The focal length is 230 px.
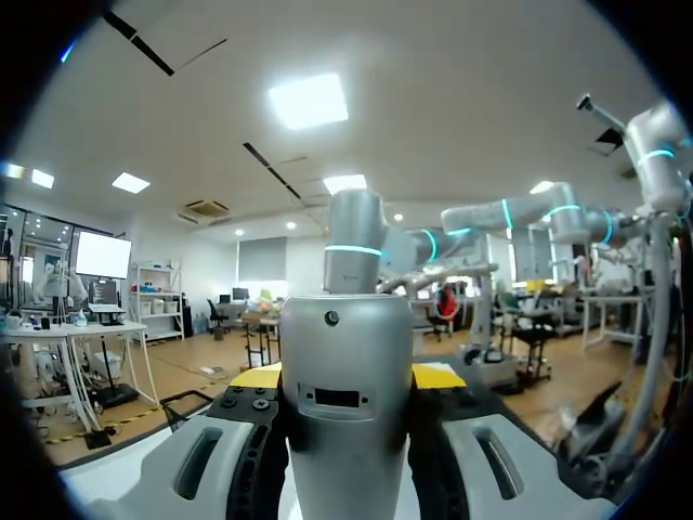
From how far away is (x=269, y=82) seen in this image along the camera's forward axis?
4.247 ft

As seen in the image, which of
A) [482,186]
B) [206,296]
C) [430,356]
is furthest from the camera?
[206,296]

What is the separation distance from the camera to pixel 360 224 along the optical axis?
374mm

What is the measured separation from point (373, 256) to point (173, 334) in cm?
500.8

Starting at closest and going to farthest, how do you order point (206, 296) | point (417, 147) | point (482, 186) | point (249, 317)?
1. point (249, 317)
2. point (417, 147)
3. point (482, 186)
4. point (206, 296)

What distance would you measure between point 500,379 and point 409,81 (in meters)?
2.697

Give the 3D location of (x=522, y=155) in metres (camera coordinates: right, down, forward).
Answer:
(2.285, -1.509, 2.163)

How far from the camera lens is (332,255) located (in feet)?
1.262

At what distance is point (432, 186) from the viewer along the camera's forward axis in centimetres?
345.7

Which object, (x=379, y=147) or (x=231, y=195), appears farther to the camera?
(x=231, y=195)

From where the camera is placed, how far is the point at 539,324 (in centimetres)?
174.2

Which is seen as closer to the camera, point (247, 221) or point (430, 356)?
point (430, 356)

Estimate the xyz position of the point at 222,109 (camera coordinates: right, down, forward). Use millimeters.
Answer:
(-1170, -1430, 1459)

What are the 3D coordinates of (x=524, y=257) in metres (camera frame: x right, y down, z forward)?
(3.579, -0.222, 3.776)

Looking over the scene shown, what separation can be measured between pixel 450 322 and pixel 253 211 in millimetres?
4602

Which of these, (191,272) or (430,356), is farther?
(191,272)

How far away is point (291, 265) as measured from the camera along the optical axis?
5374 mm

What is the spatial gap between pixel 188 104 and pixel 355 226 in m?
2.171

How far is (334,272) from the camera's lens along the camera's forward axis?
14.89 inches

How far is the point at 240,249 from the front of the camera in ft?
18.130

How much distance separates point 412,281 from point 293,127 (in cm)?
179.1

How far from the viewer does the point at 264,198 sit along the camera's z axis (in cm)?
363.6

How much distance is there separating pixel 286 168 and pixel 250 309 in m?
1.841
